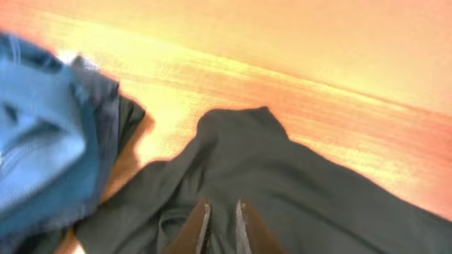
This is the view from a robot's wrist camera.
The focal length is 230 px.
Depth aside, aligning with the garment located at (330, 214) needs a move of 161mm to the right and 205mm down.
The axial distance from the jaws to the garment located at (330, 214) is 188mm.
